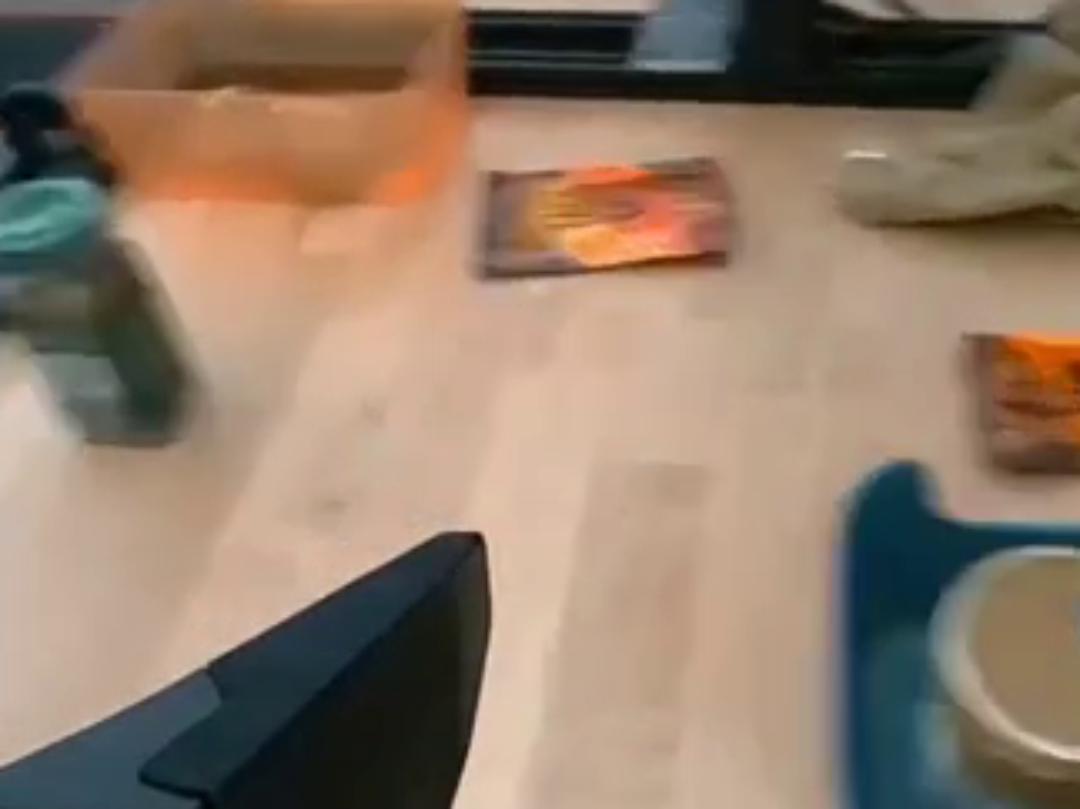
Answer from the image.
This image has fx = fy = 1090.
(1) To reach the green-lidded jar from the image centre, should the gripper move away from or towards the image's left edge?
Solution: towards
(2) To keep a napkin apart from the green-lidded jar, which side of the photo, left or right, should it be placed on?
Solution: right
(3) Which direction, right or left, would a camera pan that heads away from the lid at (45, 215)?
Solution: right
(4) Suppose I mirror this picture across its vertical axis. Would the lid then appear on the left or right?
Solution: right
